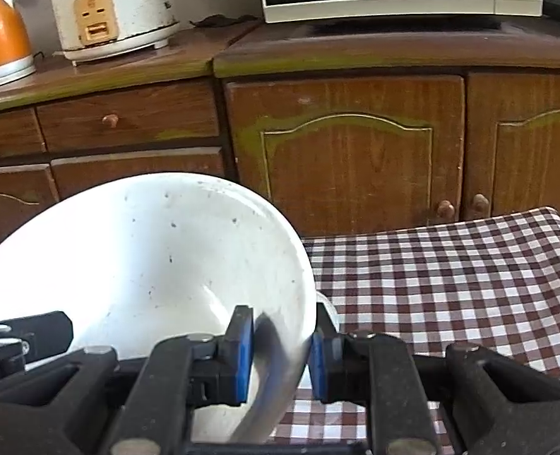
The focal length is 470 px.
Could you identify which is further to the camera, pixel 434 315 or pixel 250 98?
pixel 250 98

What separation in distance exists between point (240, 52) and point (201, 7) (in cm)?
52.0

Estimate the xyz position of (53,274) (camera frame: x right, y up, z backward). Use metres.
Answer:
(-0.095, -0.021, -0.182)

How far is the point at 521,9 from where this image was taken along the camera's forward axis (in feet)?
2.01

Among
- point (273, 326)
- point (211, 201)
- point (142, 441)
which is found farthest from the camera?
point (211, 201)

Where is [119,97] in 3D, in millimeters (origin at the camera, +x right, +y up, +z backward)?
(-277, 222, -757)

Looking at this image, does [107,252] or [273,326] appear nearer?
[273,326]

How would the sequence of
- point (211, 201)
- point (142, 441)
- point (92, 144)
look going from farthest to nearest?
point (92, 144) > point (211, 201) > point (142, 441)

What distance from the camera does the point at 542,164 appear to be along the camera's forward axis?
67.2 cm

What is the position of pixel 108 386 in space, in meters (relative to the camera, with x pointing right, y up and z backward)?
(-0.033, -0.031, -0.082)

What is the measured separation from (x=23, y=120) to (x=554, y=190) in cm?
98.9

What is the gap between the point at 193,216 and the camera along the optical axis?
182 millimetres

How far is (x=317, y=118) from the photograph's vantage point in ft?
2.33

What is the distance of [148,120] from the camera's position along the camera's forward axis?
77.3 cm

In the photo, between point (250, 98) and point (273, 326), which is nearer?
point (273, 326)

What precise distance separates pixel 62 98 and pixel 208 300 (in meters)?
0.74

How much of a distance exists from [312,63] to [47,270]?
0.57 m

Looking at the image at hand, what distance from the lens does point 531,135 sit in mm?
652

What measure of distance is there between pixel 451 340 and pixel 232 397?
0.44 m

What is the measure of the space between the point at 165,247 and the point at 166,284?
0.050ft

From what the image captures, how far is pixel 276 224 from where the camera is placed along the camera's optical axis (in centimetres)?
15.3

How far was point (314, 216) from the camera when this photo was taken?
0.80 meters

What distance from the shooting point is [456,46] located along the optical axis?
2.015ft
